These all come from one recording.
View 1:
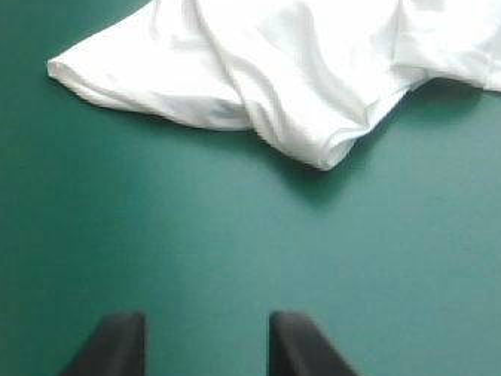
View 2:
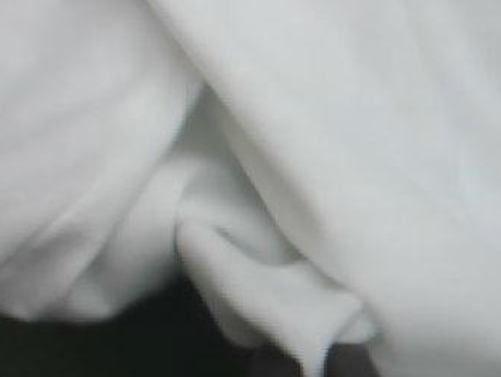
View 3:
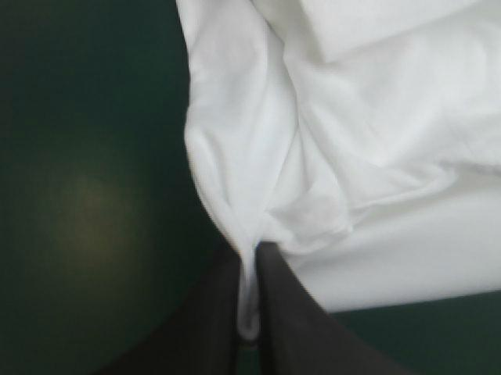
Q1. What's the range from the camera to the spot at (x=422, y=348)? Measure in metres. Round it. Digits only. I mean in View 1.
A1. 0.35

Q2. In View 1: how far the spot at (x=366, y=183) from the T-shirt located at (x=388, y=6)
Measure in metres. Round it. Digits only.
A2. 0.13

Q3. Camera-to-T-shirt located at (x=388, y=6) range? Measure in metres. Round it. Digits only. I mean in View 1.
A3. 0.49

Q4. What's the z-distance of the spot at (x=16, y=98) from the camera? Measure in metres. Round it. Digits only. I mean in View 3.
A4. 0.20

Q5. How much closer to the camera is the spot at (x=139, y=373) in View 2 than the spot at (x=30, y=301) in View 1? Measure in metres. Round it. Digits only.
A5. 0.18

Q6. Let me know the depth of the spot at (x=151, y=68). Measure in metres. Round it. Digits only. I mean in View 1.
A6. 0.48

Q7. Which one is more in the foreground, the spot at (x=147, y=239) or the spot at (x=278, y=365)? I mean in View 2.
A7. spot at (x=278, y=365)

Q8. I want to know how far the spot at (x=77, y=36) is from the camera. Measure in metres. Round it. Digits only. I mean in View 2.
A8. 0.13

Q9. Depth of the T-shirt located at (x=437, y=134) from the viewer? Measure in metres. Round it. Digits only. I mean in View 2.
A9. 0.13

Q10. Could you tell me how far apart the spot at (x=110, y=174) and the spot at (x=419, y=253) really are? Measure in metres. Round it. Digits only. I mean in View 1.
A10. 0.18

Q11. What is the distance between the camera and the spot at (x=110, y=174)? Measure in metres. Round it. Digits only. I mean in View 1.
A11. 0.43

